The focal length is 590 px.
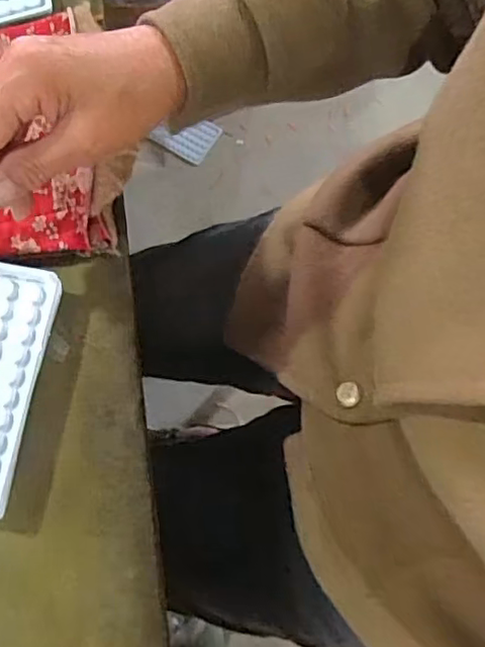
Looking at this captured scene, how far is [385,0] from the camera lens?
0.984 feet

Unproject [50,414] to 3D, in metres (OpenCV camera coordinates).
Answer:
(-0.110, 0.049, 0.339)

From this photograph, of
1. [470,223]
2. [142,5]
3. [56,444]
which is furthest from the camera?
[142,5]

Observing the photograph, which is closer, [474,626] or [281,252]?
[474,626]

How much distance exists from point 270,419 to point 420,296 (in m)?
0.31

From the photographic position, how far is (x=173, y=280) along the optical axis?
0.57m

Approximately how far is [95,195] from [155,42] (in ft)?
0.37

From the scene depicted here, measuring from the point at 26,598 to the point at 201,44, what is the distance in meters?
0.29

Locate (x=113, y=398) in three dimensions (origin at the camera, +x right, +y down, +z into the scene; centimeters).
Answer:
(-7.5, 4.0, 34.6)

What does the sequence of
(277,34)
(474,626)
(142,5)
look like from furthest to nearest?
(142,5)
(474,626)
(277,34)

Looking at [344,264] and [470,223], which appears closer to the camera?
[470,223]

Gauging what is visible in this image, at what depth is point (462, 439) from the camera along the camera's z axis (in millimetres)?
278

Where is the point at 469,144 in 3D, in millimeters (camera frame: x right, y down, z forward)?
(90, -75, 251)

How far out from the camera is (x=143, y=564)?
0.34m

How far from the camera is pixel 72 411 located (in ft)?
1.12

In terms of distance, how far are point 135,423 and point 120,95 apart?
184 mm

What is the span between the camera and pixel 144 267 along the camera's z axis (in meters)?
0.57

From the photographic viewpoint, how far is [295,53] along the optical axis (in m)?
0.30

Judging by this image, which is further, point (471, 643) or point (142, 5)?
point (142, 5)

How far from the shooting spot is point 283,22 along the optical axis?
280 millimetres

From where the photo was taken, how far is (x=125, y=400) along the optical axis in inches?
13.70

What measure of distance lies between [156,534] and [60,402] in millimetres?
84

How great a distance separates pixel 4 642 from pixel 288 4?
1.140 feet
